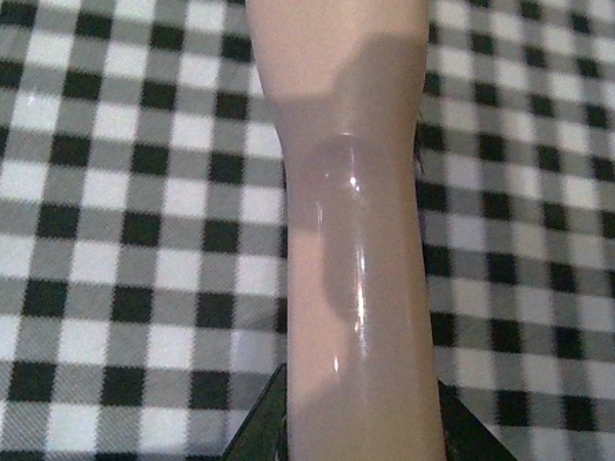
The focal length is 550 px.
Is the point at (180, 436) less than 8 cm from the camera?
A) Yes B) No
B) No
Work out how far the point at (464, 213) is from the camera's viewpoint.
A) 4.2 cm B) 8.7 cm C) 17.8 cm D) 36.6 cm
C) 17.8 cm
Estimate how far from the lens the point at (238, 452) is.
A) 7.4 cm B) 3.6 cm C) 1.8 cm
A) 7.4 cm
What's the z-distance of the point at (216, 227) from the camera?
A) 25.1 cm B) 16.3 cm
B) 16.3 cm
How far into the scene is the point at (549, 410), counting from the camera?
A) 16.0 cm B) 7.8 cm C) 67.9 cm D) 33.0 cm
A) 16.0 cm
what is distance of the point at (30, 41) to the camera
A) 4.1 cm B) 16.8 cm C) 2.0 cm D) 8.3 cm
B) 16.8 cm
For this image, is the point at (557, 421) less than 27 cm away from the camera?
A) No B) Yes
B) Yes
